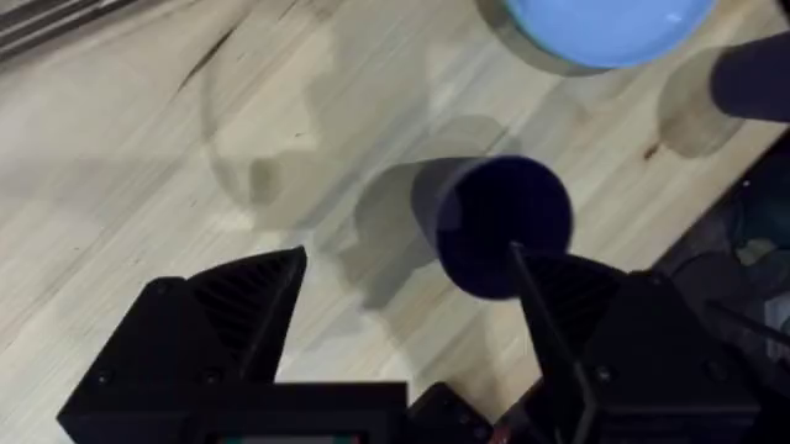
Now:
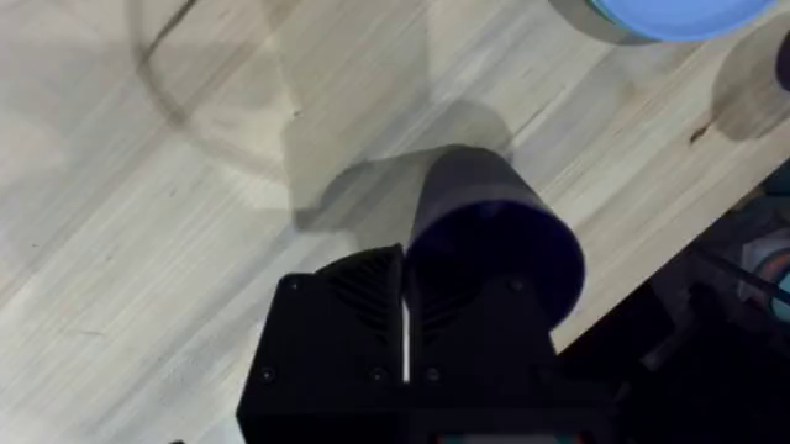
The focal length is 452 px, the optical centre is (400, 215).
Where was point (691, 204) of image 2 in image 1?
[656, 216]
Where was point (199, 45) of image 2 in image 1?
[221, 81]
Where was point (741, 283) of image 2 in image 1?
[769, 342]
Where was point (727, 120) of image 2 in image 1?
[676, 140]
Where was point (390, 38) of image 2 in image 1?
[374, 74]
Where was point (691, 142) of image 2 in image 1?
[646, 159]
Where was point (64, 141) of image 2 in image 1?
[110, 159]
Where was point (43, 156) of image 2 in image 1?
[92, 171]
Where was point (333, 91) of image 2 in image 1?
[328, 117]
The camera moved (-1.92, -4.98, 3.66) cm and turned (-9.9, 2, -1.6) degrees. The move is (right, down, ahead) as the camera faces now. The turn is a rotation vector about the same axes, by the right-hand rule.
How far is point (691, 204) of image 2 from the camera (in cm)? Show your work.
Same point in image 1: (656, 216)
Lens distortion: small
With the camera's turn undone = (656, 216) rotated by (9.9, -2, 1.6) degrees = (640, 145)
Disparity in y = 145 - 204 = -59 px
Pixels from centre = 145 - 215 = -70 px
Depth = (focal length * move down - pixels from centre * move ahead) / disparity = (452 * (-4.98) - (-70) * 3.66) / (-59) = (-2250.96 - (-256.2)) / (-59) = -1994.76 / (-59) = 33.8 cm
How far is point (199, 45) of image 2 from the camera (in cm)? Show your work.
Same point in image 1: (221, 81)
Lens distortion: small
With the camera's turn undone = (221, 81) rotated by (9.9, -2, 1.6) degrees = (194, -18)
Disparity in y = -18 - 45 = -63 px
Pixels from centre = -18 - 215 = -233 px
Depth = (focal length * move down - pixels from centre * move ahead) / disparity = (452 * (-4.98) - (-233) * 3.66) / (-63) = (-2250.96 - (-852.78)) / (-63) = -1398.18 / (-63) = 22.2 cm
